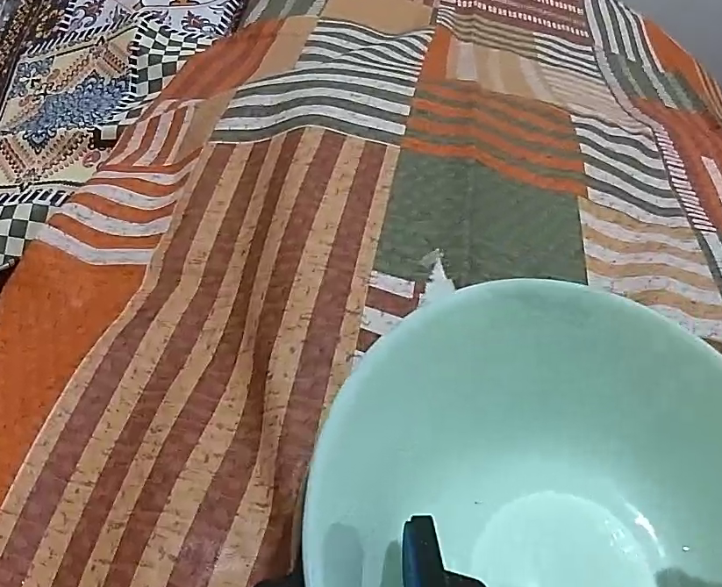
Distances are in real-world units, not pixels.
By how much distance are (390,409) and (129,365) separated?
5.68 inches

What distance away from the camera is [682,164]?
36.0 cm

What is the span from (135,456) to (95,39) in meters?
0.502

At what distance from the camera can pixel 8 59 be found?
1.631ft

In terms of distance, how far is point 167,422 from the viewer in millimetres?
193

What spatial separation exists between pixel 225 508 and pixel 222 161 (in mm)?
214

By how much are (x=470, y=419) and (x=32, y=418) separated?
0.564ft

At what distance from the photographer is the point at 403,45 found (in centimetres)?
44.6

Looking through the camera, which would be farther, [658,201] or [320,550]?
[658,201]

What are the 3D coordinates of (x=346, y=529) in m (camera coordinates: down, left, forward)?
(0.046, 0.003, 0.098)

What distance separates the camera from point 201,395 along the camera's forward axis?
0.668 ft

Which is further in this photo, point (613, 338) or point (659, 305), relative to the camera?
point (659, 305)

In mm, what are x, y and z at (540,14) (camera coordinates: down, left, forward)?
(-383, -230, 625)

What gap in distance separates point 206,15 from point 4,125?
25.0 cm

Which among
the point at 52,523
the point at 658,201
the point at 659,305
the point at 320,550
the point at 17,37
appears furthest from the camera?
the point at 17,37

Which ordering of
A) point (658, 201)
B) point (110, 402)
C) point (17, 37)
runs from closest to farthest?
point (110, 402), point (658, 201), point (17, 37)

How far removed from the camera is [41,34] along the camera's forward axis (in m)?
0.494

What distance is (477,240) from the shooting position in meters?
0.263

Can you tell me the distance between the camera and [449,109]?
1.132ft

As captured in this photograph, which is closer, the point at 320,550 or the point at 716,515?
the point at 320,550

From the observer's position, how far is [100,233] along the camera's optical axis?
0.921 feet

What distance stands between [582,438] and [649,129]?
35.0 centimetres

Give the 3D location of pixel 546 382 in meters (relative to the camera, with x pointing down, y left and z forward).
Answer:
(0.024, -0.052, 0.143)
